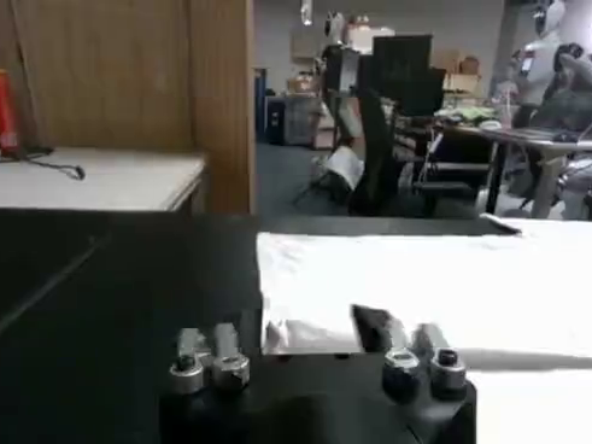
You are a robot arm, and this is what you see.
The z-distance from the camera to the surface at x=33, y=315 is 342 mm.
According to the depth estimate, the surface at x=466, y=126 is 2231 mm from the camera.
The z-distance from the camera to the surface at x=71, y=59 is 1231 mm.
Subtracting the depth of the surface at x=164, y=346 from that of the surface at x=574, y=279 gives 121 mm.
